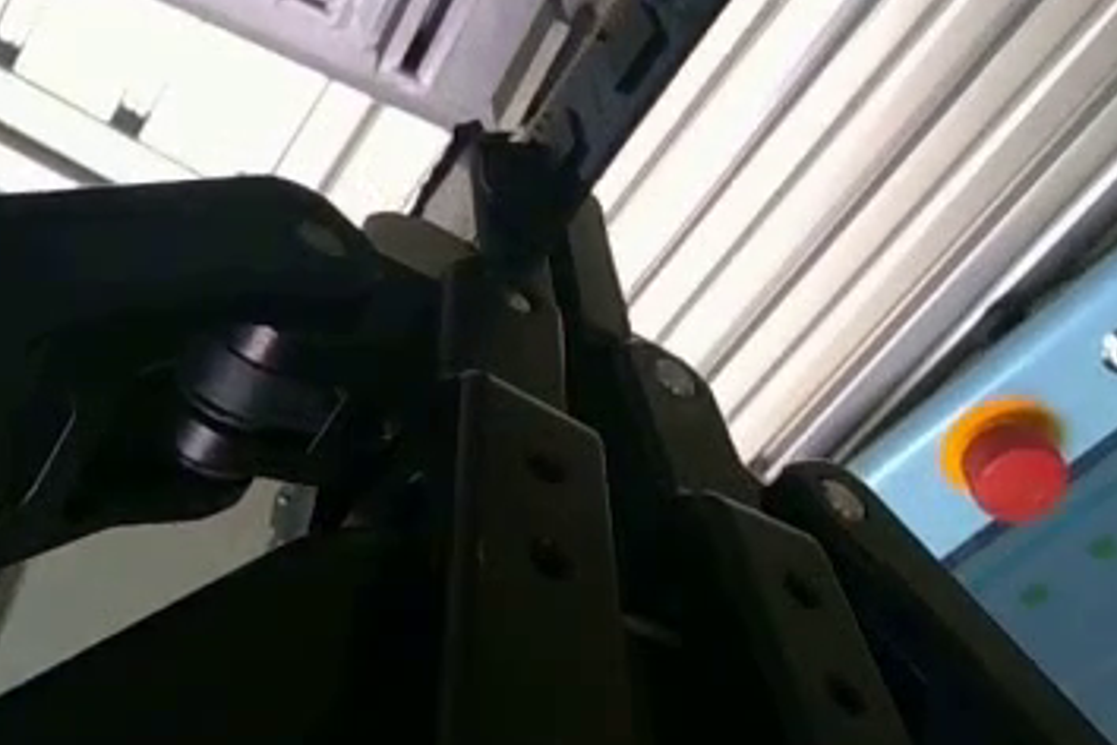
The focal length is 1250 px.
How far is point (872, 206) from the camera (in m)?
0.383
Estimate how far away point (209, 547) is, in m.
0.458
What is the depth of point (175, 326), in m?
0.096
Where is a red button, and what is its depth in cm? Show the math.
Location: (1017, 471)
Edge pixels: (994, 428), (1038, 516)
Span in pixels = sqrt((1038 - 994)^2 + (516 - 428)^2) = 98 px
True span ≈ 3.0 cm
Depth = focal length * true span / span in pixels = 1250 * 3.0 / 98 = 38.3 cm
